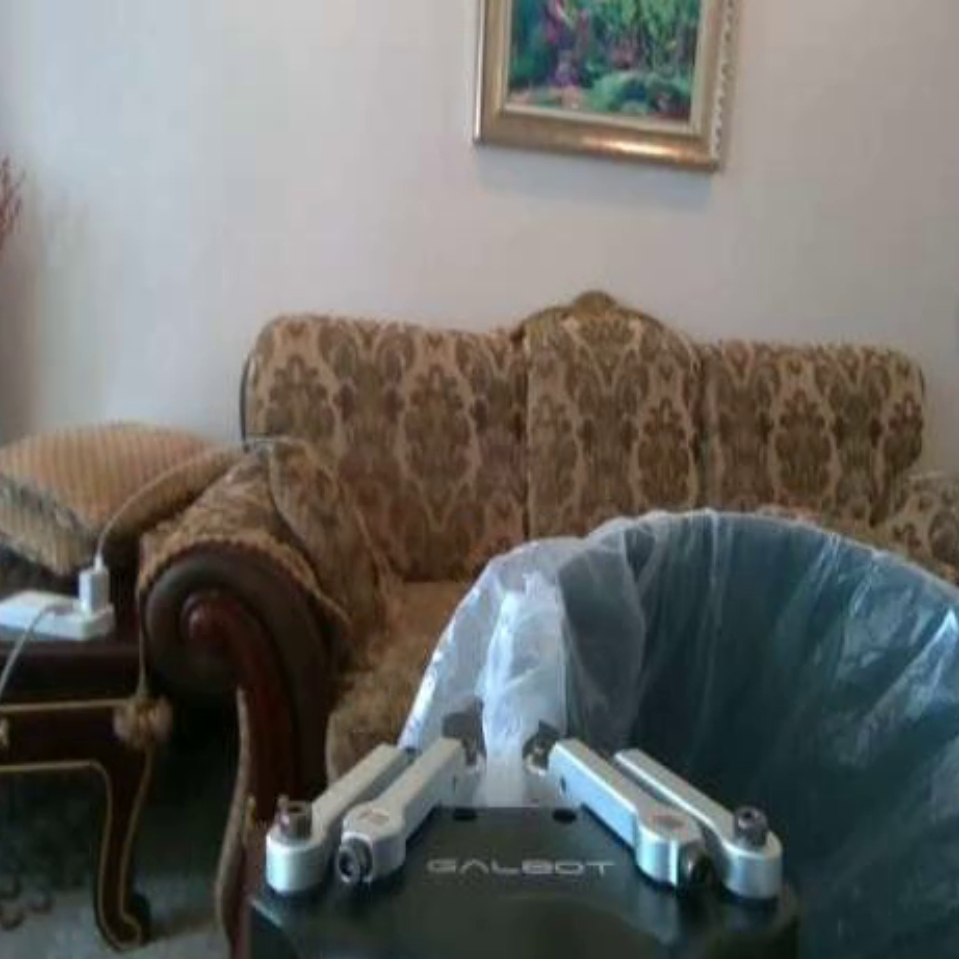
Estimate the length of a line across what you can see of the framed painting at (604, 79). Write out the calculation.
Physical size ≈ 81.4 cm
Opposite edges: (480, 73), (731, 86)
Size in the image = √((731 - 480)² + (86 - 73)²) = 251 px
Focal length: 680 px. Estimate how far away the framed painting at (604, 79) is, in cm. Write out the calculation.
Distance from the camera = focal length · physical size / size in the image = 680 · 81.4 / 251 = 220.5 cm
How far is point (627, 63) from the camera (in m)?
2.097
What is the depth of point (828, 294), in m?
2.340
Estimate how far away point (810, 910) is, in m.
0.254
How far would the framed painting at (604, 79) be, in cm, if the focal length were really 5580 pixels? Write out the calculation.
Distance from the camera = focal length · physical size / size in the image = 5580 · 81.4 / 251 = 1809.6 cm
